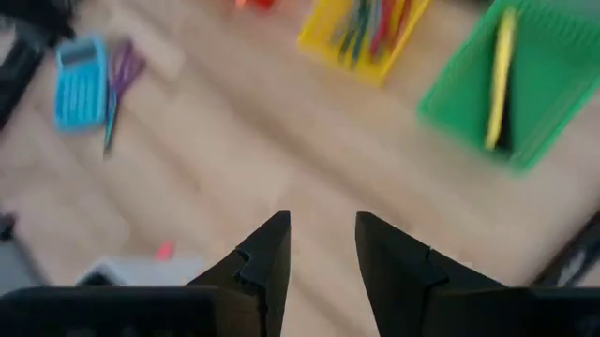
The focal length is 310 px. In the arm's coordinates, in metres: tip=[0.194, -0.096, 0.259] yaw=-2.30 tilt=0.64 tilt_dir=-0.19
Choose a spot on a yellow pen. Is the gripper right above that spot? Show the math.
Yellow pen: at (504, 42)
Where the gripper would land: (388, 224)
Error right in the image: about 0.127 m
Error up in the image: about 0.181 m
Image right, in the arm's axes = (cos(yaw), sin(yaw)) = (cos(-2.30), sin(-2.30)) = (-0.666, -0.746)
Image up, in the arm's axes = (-sin(yaw), cos(yaw)) = (0.746, -0.666)
Move = error right * image right + error up * image up = 0.127 * (-0.666, -0.746) + 0.181 * (0.746, -0.666) = (0.050, -0.215) m
New position = tip + move = (0.194, -0.096) + (0.050, -0.215) = (0.244, -0.311) m
Distance to move = sqrt(0.050^2 + (-0.215)^2) = 0.221 m
Lined up (within 0.02 m)? 0.221 >= 0.02, so no
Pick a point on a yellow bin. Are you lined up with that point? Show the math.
Yellow bin: at (309, 41)
Where the gripper would land: (388, 224)
Error right in the image: about -0.075 m
Error up in the image: about 0.217 m
Image right, in the arm's axes = (cos(yaw), sin(yaw)) = (cos(-2.30), sin(-2.30)) = (-0.666, -0.746)
Image up, in the arm's axes = (-sin(yaw), cos(yaw)) = (0.746, -0.666)
Move = error right * image right + error up * image up = -0.075 * (-0.666, -0.746) + 0.217 * (0.746, -0.666) = (0.212, -0.089) m
New position = tip + move = (0.194, -0.096) + (0.212, -0.089) = (0.406, -0.185) m
Distance to move = sqrt(0.212^2 + (-0.089)^2) = 0.230 m
Lined up (within 0.02 m)? 0.230 >= 0.02, so no
